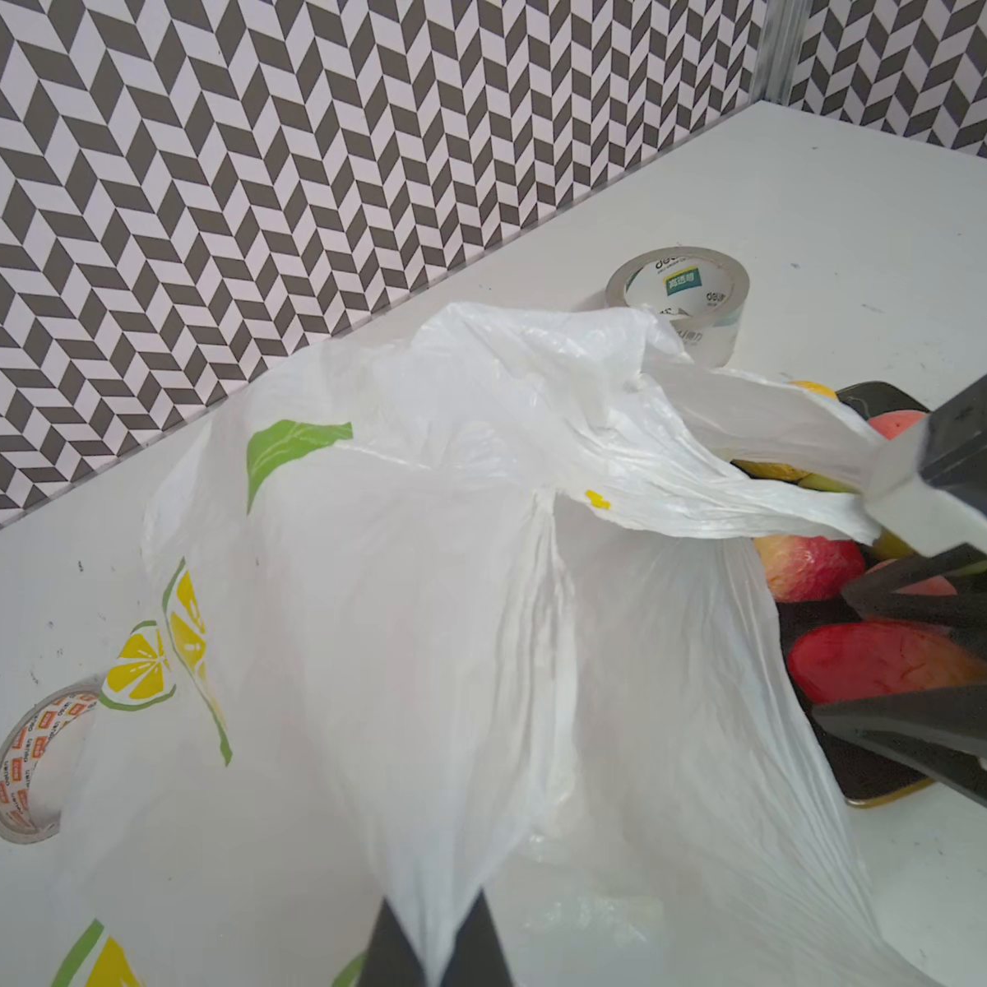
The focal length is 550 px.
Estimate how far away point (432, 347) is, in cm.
19.4
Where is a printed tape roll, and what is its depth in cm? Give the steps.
Position in the image: (686, 282)
Edges: (634, 258), (738, 324)
Size in pixels = √((738 - 634)² + (324 - 258)²) = 123 px
Real size ≈ 10.0 cm
Depth = focal length × real size / size in pixels = 550 × 10.0 / 123 = 44.7 cm
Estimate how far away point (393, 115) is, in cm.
51.2
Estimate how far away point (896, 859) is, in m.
0.252
